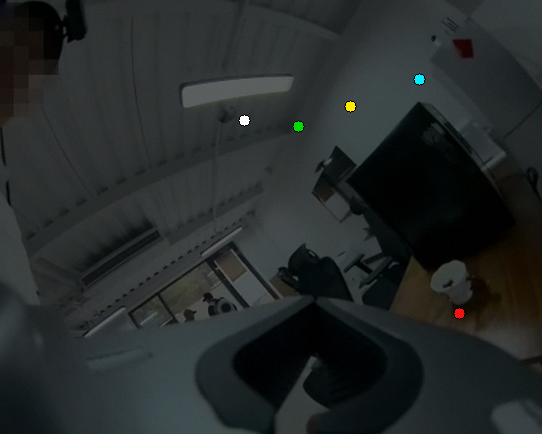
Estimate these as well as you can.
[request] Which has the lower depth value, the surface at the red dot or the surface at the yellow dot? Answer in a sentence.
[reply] Between the surface at the red dot and the surface at the yellow dot, the one more in the foreground is the surface at the red dot.
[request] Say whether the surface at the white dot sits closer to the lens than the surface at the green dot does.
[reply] yes
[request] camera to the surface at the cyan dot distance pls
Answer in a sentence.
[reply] The z-distance from the camera to the surface at the cyan dot is 4.0 feet.
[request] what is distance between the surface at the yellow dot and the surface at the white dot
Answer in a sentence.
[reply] The segment joining the surface at the yellow dot and the surface at the white dot has a length of 4.7 feet.
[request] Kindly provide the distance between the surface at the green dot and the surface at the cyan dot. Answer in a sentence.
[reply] The direct distance between the surface at the green dot and the surface at the cyan dot works out to 6.2 feet.
